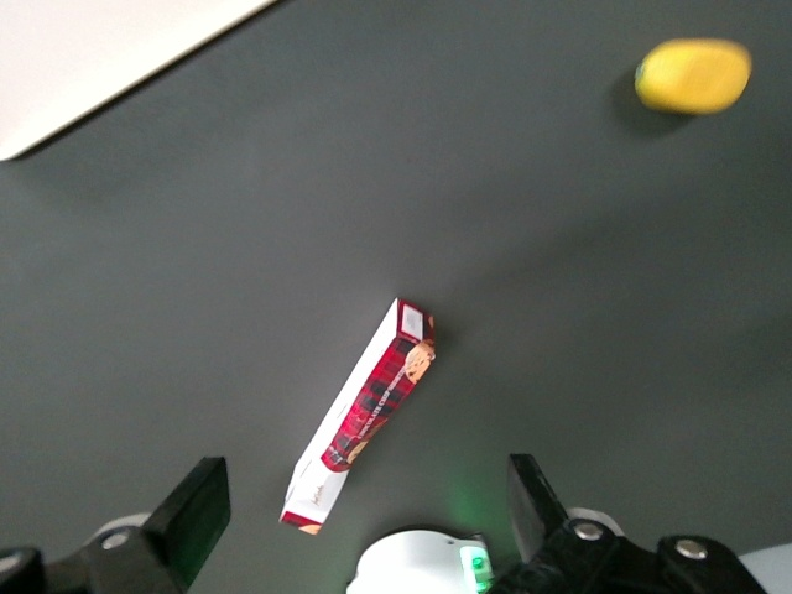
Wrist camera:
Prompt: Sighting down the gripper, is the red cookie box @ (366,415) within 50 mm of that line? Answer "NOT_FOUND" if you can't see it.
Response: no

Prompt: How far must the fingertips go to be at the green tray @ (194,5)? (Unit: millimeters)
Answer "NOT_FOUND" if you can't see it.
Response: NOT_FOUND

